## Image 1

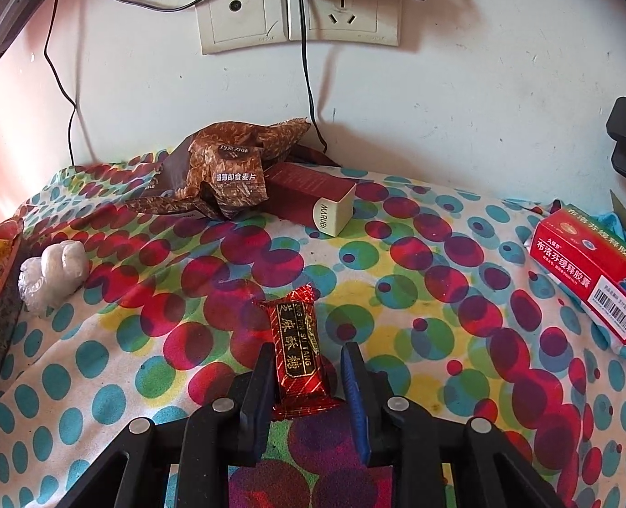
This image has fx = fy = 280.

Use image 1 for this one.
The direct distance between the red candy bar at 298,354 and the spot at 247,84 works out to 0.227 meters.
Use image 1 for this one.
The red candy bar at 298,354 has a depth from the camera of 0.105 meters.
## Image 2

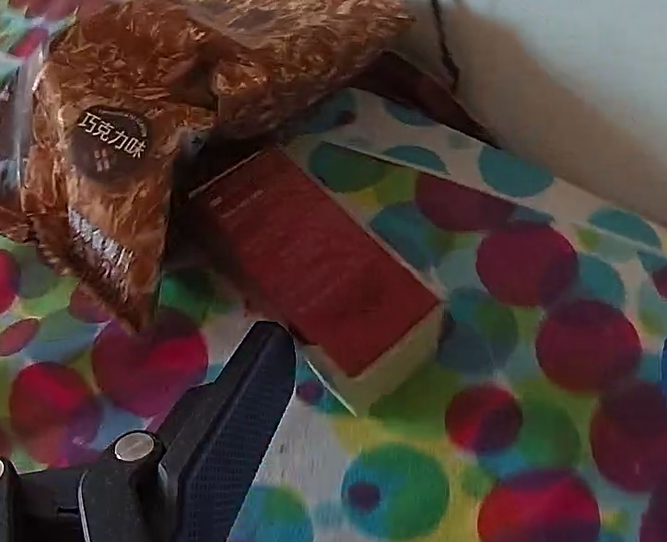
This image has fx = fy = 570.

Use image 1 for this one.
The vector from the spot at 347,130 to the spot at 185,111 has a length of 0.169 meters.
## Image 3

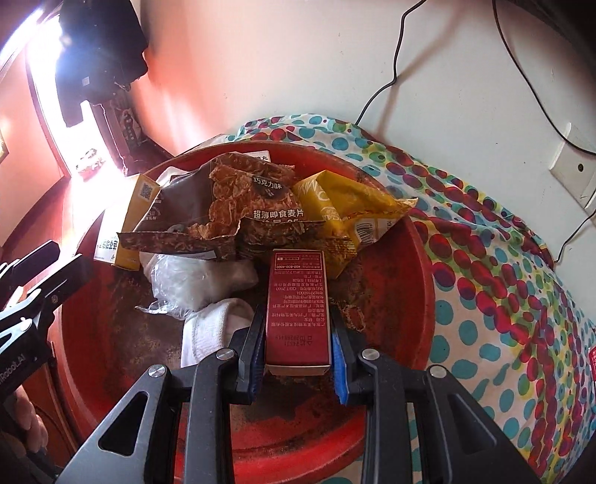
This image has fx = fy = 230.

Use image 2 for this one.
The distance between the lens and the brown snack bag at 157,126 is 0.130 meters.
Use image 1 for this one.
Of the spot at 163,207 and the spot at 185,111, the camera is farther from the spot at 185,111.
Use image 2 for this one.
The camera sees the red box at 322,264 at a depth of 0.141 meters.
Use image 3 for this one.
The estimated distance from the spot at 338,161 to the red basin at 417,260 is 0.128 meters.
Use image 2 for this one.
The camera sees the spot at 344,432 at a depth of 0.147 meters.
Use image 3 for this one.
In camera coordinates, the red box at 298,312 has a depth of 0.095 meters.
